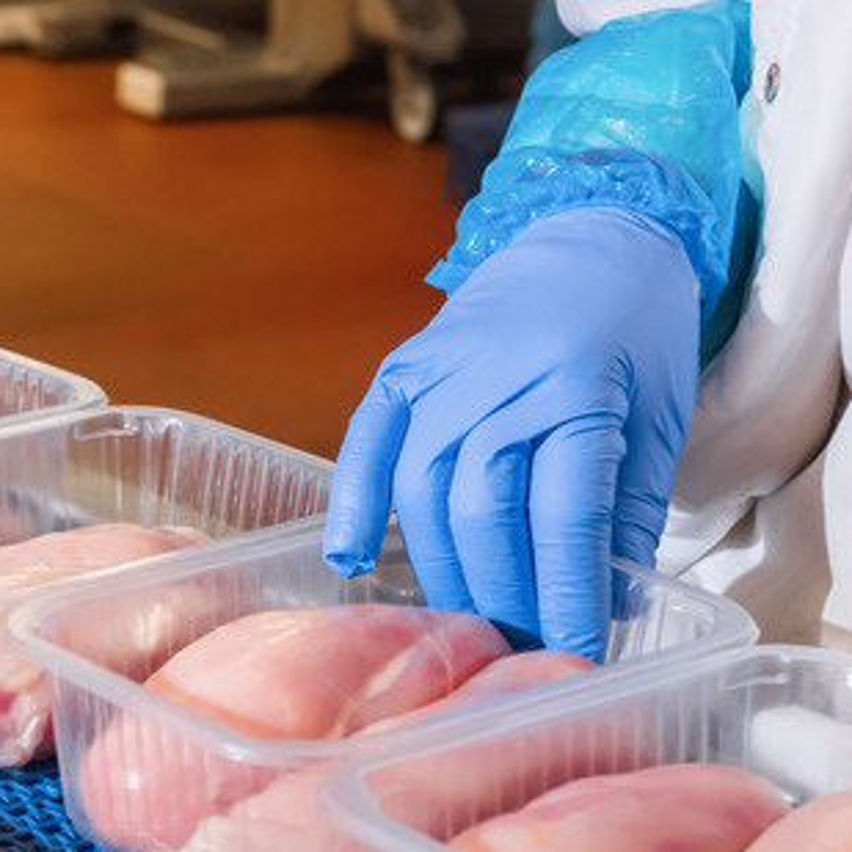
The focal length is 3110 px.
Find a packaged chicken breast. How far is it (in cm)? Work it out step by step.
Pixel: (301, 712)
Edges: (64, 767), (743, 613)
Span in pixels = √((743 − 64)² + (767 − 613)²) = 696 px
Physical span ≈ 21.6 cm
Depth = focal length × physical span ÷ span in pixels = 3110 × 21.6 ÷ 696 = 96.5 cm
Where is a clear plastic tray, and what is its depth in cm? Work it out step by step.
Pixel: (263, 759)
Edges: (59, 748), (748, 621)
Span in pixels = √((748 − 59)² + (748 − 621)²) = 701 px
Physical span ≈ 21.9 cm
Depth = focal length × physical span ÷ span in pixels = 3110 × 21.9 ÷ 701 = 97.2 cm
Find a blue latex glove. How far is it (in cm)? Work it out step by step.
Pixel: (530, 428)
Edges: (437, 605), (646, 219)
Span in pixels = √((646 − 437)² + (605 − 219)²) = 439 px
Physical span ≈ 15.1 cm
Depth = focal length × physical span ÷ span in pixels = 3110 × 15.1 ÷ 439 = 107.0 cm
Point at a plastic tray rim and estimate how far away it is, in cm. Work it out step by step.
Pixel: (301, 748)
Edges: (15, 649), (748, 643)
Span in pixels = √((748 − 15)² + (649 − 643)²) = 733 px
Physical span ≈ 22.5 cm
Depth = focal length × physical span ÷ span in pixels = 3110 × 22.5 ÷ 733 = 95.5 cm
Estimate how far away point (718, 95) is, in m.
1.205
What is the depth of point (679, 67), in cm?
120.9
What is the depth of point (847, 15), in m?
1.136
